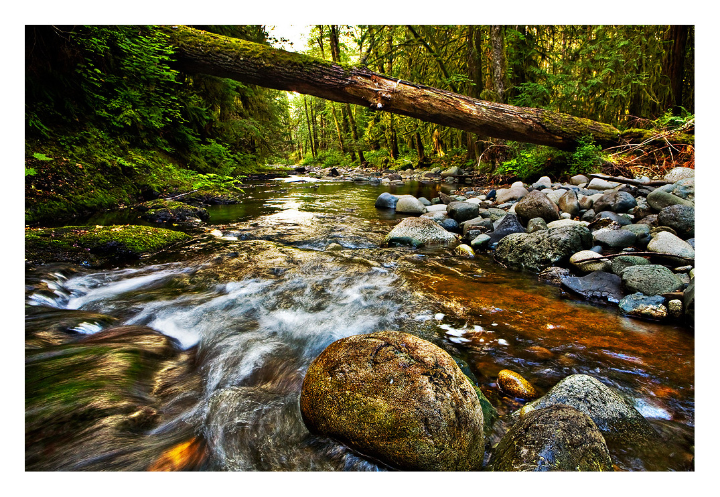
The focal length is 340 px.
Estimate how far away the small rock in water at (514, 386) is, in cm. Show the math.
Endpoints: (497, 378), (536, 393)
Actual size ≈ 26.3 cm
Size in the image = √((536 − 497)² + (393 − 378)²) = 42 px
Distance = focal length × actual size / size in the image = 340 × 26.3 / 42 = 212.9 cm
